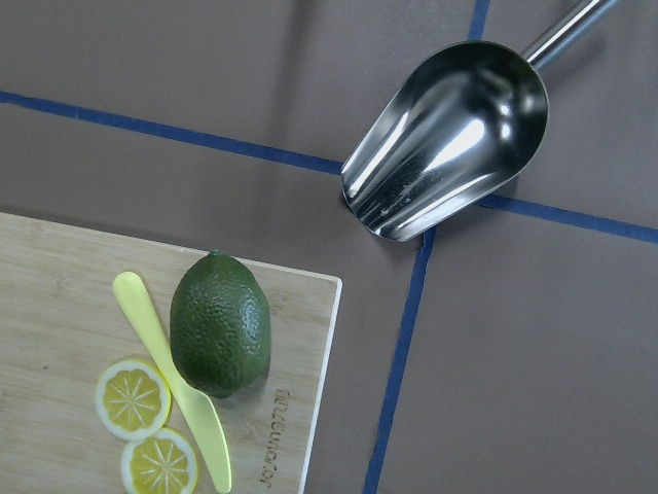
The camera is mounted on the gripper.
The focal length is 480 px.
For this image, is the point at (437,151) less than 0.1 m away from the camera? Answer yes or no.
no

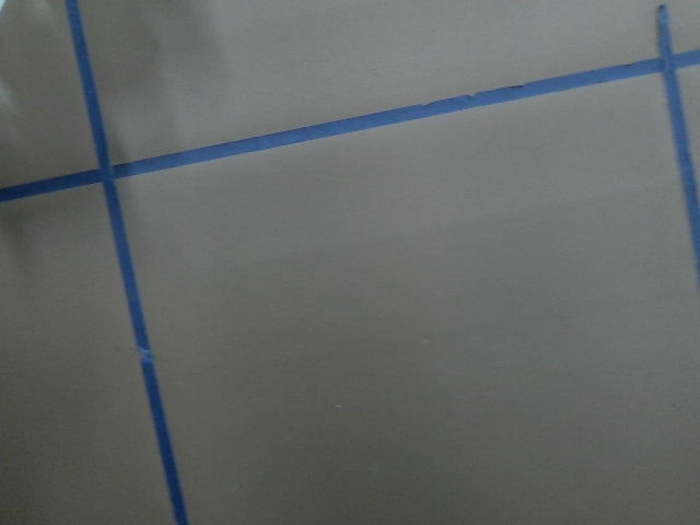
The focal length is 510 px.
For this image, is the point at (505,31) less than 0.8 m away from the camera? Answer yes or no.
yes

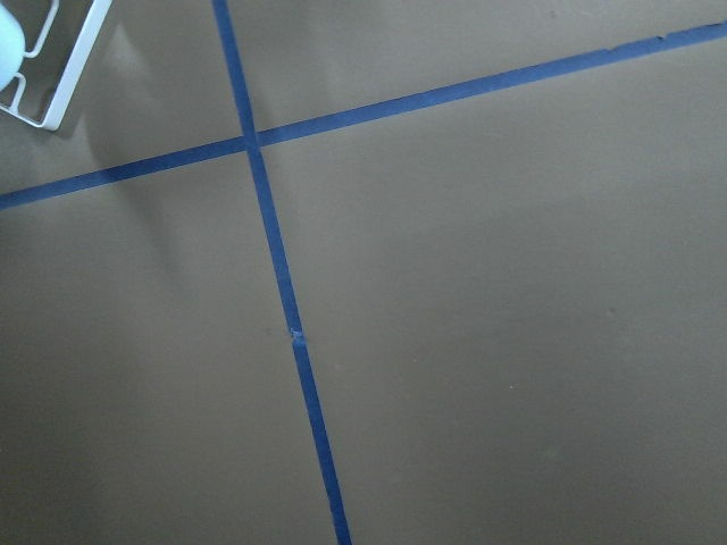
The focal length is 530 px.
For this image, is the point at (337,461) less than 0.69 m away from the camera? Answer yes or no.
yes

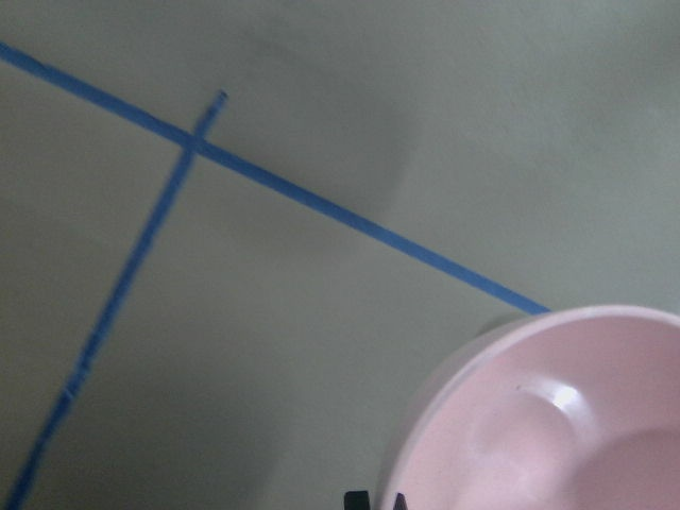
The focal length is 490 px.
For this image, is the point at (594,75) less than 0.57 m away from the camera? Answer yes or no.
yes

